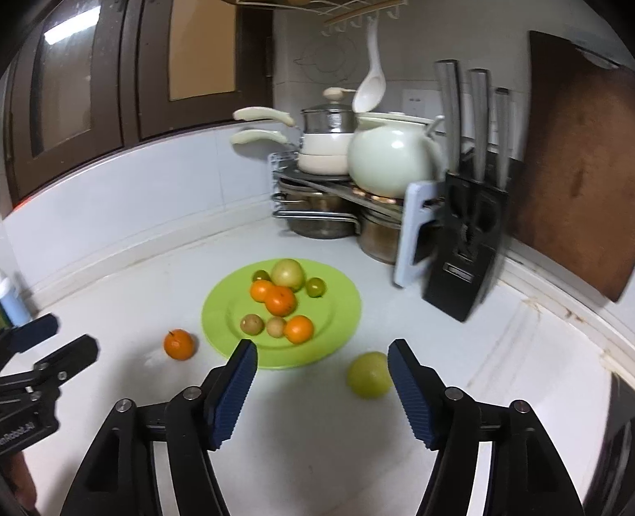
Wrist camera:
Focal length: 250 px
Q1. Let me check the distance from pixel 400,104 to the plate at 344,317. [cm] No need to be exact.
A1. 47 centimeters

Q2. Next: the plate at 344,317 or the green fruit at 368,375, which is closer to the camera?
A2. The green fruit

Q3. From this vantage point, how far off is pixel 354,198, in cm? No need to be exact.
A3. 39 centimeters

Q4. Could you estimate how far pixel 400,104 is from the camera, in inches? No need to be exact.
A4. 18 inches

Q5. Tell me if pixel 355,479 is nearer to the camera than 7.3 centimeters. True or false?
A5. False

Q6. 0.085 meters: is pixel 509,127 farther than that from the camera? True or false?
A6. True

